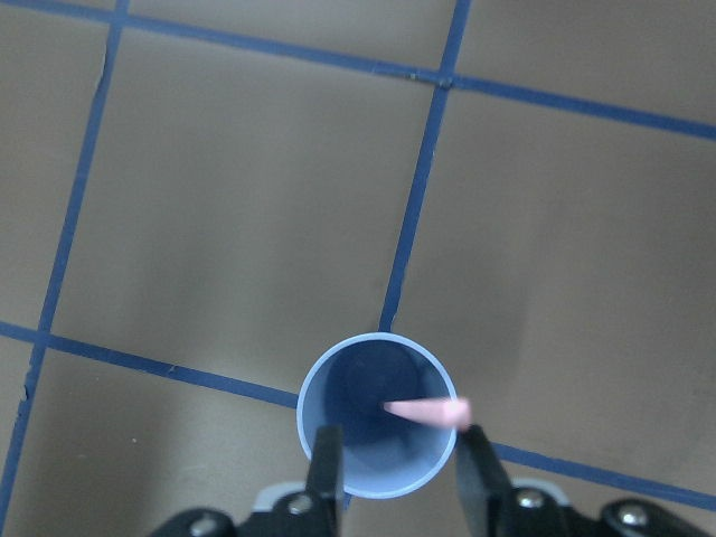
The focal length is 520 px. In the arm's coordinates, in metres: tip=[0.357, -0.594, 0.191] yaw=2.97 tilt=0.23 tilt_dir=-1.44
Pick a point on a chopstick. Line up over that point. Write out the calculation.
Chopstick: at (432, 413)
Spot straight below the gripper: (400, 385)
Error right in the picture ≈ 0.019 m
Error up in the picture ≈ -0.009 m
Picture right, in the arm's axes = (cos(yaw), sin(yaw)) = (cos(2.97), sin(2.97)) = (-0.985, 0.171)
Picture up, in the arm's axes = (-sin(yaw), cos(yaw)) = (-0.171, -0.985)
Move = error right · picture right + error up · picture up = 0.019 · (-0.985, 0.171) + (-0.009) · (-0.171, -0.985) = (-0.017, 0.012) m
Target = tip + move = (0.357, -0.594) + (-0.017, 0.012) = (0.340, -0.582) m
Length of the move = √((-0.017)² + 0.012²) = 0.021 m
Lined up before the move (within 0.02 m)? 0.021 ≥ 0.02, so no
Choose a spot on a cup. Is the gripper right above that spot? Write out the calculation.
Cup: at (359, 441)
Spot straight below the gripper: (400, 385)
Error right in the picture ≈ -0.024 m
Error up in the picture ≈ -0.029 m
Picture right, in the arm's axes = (cos(yaw), sin(yaw)) = (cos(2.97), sin(2.97)) = (-0.985, 0.171)
Picture up, in the arm's axes = (-sin(yaw), cos(yaw)) = (-0.171, -0.985)
Move = error right · picture right + error up · picture up = -0.024 · (-0.985, 0.171) + (-0.029) · (-0.171, -0.985) = (0.029, 0.024) m
Target = tip + move = (0.357, -0.594) + (0.029, 0.024) = (0.386, -0.570) m
Length of the move = √(0.029² + 0.024²) = 0.038 m
Lined up (within 0.02 m)? 0.038 ≥ 0.02, so no
